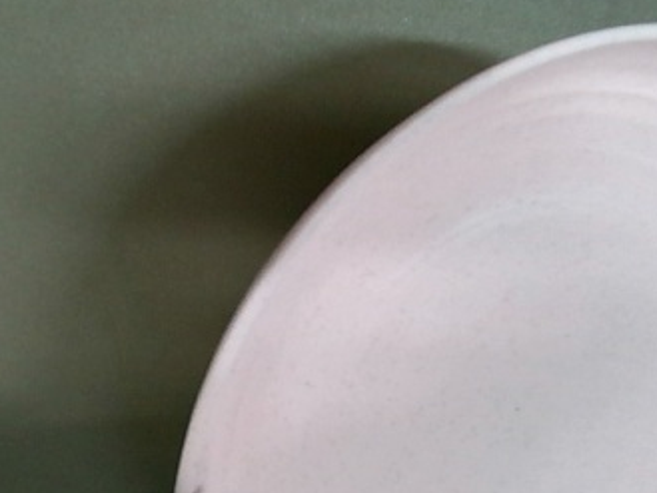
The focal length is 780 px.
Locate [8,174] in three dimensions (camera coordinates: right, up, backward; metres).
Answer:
(-0.072, 0.016, -0.168)

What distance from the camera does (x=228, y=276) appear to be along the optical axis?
0.192 meters

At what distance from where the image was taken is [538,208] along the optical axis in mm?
178

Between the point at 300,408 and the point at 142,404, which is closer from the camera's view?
the point at 300,408

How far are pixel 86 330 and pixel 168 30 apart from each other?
7.3cm

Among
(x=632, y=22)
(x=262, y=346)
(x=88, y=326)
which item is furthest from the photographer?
(x=632, y=22)

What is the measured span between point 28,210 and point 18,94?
0.085ft

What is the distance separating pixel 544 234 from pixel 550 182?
13 millimetres

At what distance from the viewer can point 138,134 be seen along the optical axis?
177mm

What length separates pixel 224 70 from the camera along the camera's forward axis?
181mm

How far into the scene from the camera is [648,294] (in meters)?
0.199

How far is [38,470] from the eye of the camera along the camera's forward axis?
0.609 feet

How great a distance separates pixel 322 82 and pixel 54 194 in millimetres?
69

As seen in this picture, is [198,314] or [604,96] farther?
[198,314]

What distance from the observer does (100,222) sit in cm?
17.8

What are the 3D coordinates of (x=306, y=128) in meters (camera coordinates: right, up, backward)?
(-0.006, 0.029, -0.191)

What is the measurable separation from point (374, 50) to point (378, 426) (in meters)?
0.090

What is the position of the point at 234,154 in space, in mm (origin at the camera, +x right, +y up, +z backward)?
(-23, 22, -186)

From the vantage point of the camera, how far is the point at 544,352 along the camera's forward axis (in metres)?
0.193

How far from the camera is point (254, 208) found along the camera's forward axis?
191mm

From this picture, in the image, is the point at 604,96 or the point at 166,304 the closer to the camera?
the point at 604,96

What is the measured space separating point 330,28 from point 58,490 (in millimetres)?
133

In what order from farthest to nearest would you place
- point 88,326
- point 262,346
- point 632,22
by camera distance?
point 632,22
point 88,326
point 262,346
